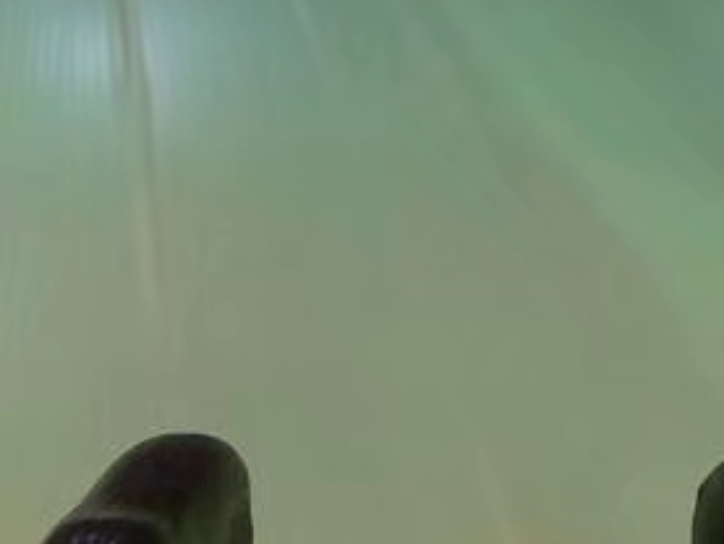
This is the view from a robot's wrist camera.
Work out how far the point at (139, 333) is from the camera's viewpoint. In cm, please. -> Around 18.2 centimeters.
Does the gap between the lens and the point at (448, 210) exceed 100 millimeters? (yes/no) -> Yes
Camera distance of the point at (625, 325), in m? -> Depth: 0.192 meters.
